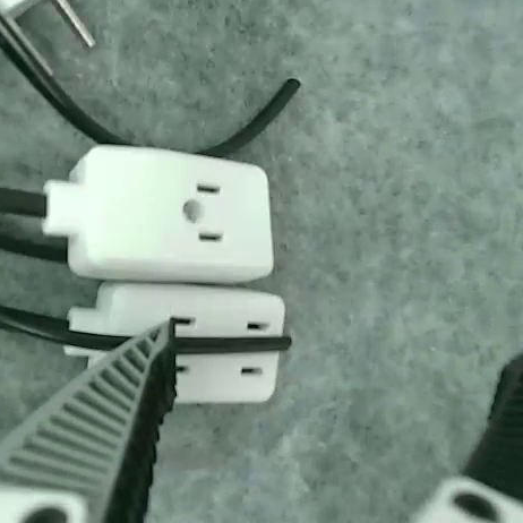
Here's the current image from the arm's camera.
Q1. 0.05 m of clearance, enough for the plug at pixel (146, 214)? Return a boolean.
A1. True

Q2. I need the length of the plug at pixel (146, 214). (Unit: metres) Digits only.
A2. 0.053

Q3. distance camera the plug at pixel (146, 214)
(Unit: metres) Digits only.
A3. 0.112

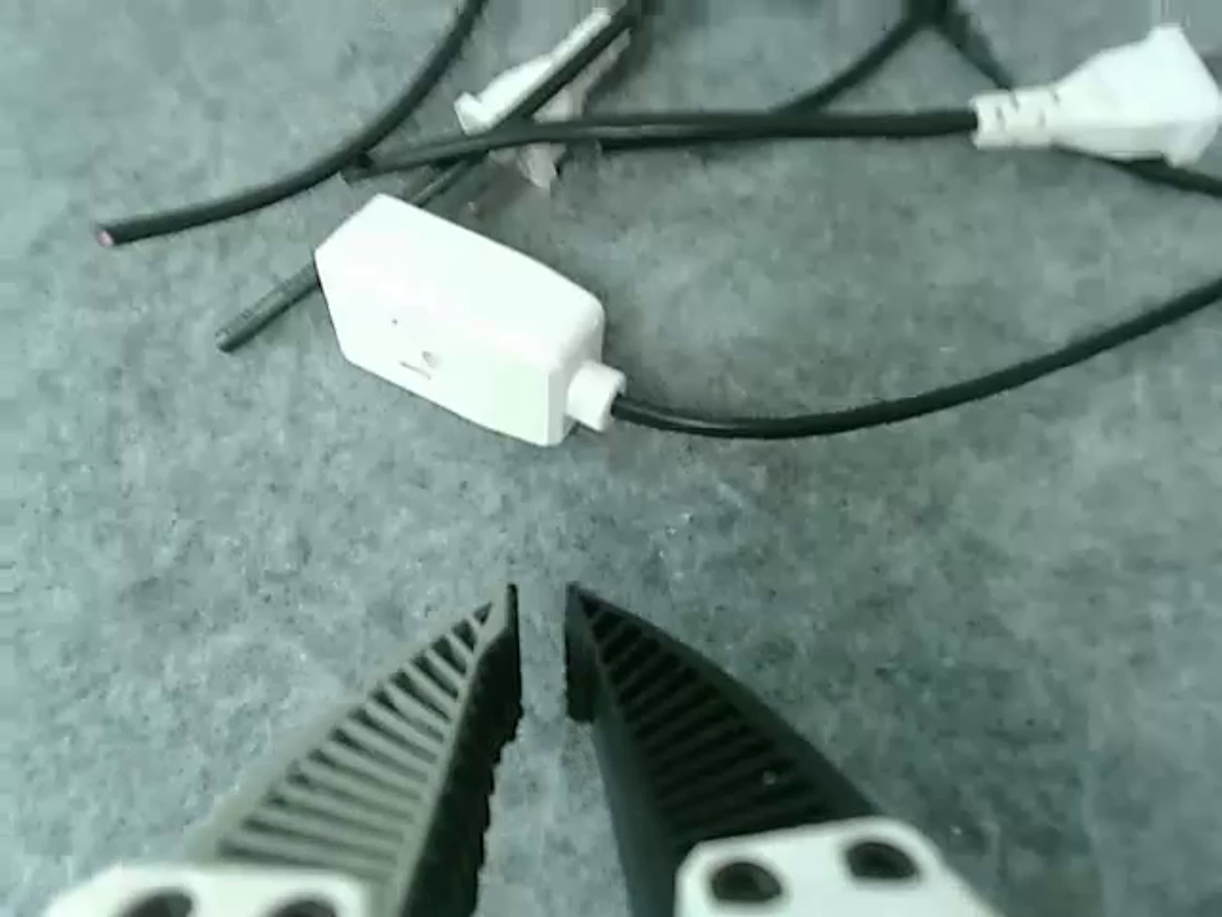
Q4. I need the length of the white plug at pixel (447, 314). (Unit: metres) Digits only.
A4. 0.057

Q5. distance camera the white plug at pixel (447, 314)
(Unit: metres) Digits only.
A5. 0.144

